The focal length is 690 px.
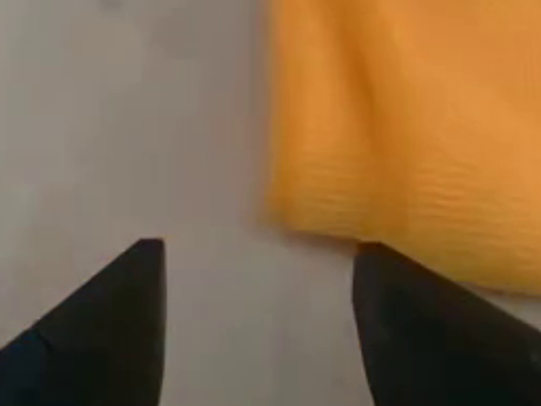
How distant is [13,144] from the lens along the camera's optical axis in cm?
14.6

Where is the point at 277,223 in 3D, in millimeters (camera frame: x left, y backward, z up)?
(-1, -141, -4)

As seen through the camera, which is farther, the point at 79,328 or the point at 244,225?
the point at 244,225

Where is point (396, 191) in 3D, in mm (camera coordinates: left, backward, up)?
(-24, -134, 2)

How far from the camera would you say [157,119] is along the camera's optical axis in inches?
5.75

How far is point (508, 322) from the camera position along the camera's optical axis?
0.08 metres

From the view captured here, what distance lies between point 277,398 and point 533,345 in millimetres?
70

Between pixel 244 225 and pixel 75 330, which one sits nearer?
pixel 75 330

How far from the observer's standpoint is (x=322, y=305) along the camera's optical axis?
5.43 inches

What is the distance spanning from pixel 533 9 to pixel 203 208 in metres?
0.08

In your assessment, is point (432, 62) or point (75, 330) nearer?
point (75, 330)

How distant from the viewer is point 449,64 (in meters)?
0.14

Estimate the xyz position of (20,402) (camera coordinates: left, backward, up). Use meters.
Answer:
(0.021, -0.057, -0.017)

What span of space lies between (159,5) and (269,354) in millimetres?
80

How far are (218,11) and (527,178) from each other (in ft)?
0.24

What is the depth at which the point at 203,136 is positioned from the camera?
5.71 inches

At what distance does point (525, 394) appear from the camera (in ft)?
0.21

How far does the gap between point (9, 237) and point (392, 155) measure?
0.265 feet

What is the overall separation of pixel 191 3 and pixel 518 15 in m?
0.07

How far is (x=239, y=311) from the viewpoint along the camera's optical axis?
138 millimetres

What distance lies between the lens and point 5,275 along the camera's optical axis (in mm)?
140
